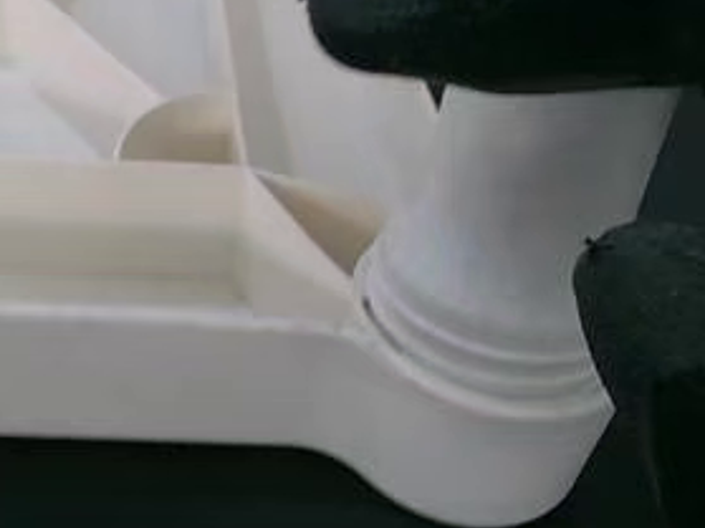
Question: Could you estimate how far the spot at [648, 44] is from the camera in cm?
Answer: 12.4 cm

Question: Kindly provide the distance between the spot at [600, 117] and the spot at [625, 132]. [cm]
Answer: 0.6 cm

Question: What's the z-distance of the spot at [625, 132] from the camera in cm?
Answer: 16.7 cm

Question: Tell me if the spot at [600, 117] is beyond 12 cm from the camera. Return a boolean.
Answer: true

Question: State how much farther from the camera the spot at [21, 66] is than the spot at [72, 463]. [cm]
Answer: 9.7 cm

